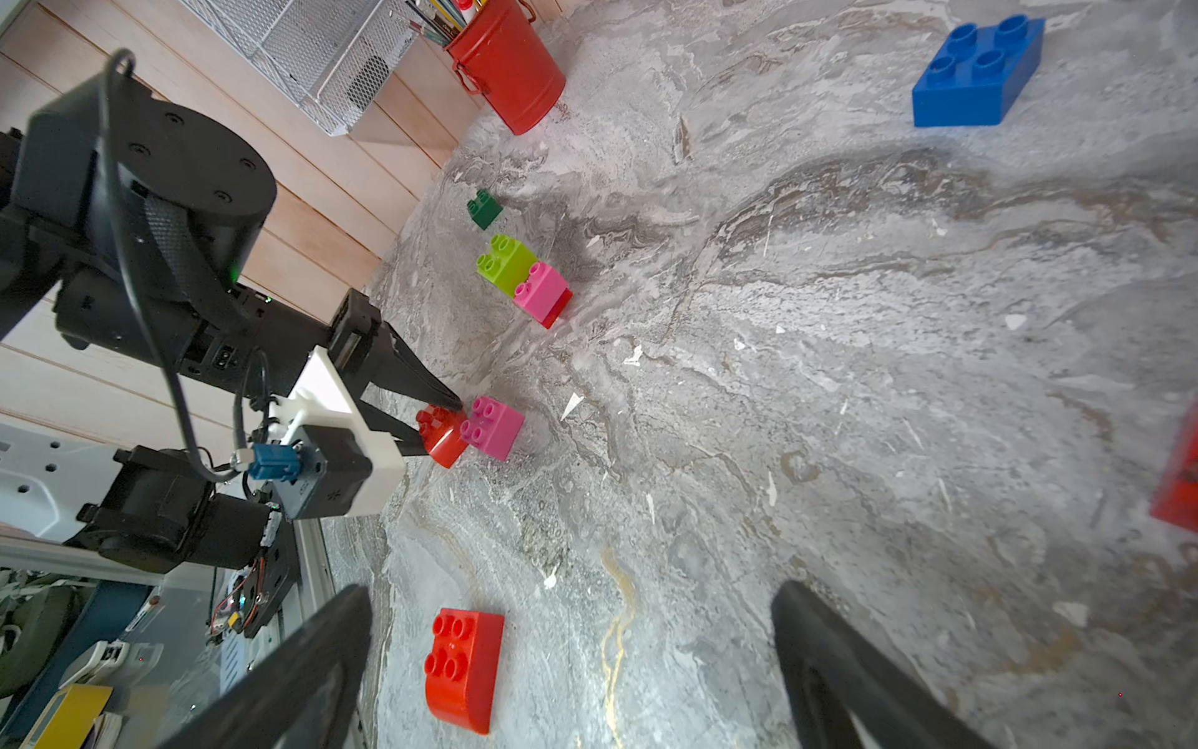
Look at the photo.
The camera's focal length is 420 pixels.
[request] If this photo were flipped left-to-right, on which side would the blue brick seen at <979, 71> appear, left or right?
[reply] left
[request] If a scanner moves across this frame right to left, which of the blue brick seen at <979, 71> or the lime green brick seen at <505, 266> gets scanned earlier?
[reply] the blue brick
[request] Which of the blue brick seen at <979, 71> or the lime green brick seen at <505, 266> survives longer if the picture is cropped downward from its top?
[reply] the lime green brick
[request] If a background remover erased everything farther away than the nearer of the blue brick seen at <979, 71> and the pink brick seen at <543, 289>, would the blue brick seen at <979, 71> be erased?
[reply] no
